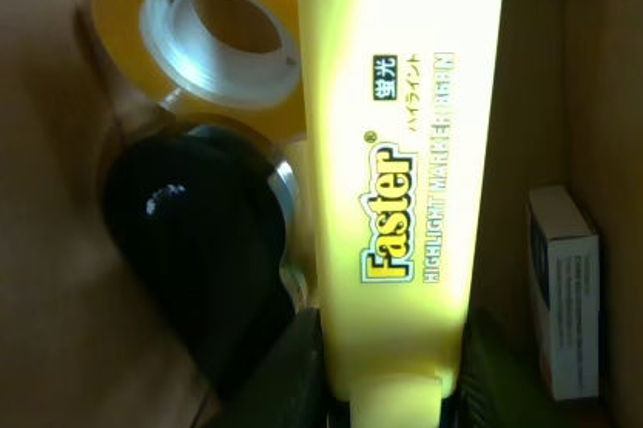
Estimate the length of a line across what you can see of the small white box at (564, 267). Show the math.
Real size ≈ 5.9 cm
Edges: (563, 186), (568, 400)
Size in the image = √((568 - 563)² + (400 - 186)²) = 214 px
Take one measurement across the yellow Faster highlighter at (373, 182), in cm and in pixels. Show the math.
Real size ≈ 2.2 cm
Edges: (313, 182), (481, 182)
Size in the image = 481 - 313 = 168 px
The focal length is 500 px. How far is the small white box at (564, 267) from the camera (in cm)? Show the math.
Depth = focal length · real size / size in the image = 500 · 5.9 / 214 = 13.8 cm
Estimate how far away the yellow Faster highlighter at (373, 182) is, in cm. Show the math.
Depth = focal length · real size / size in the image = 500 · 2.2 / 168 = 6.5 cm
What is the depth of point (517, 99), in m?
0.138
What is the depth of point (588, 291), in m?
0.126
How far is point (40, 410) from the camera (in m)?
0.112
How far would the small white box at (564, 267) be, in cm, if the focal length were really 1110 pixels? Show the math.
Depth = focal length · real size / size in the image = 1110 · 5.9 / 214 = 30.6 cm
